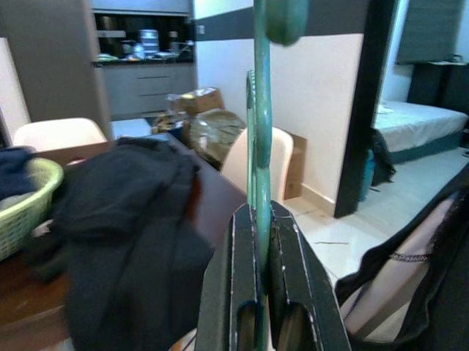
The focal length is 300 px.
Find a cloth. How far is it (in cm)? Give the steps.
Location: (139, 259)
Edges: (68, 254), (200, 237)
Apparent size = √((200 - 68)² + (254 - 237)²) = 133 px
True size ≈ 17.0 cm
Distance = focal length × true size / apparent size = 300 × 17.0 / 133 = 38.3 cm
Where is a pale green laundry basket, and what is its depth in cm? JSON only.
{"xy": [20, 219], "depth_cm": 41.3}
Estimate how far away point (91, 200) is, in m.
0.42
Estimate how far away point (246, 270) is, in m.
0.07
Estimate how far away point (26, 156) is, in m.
0.53
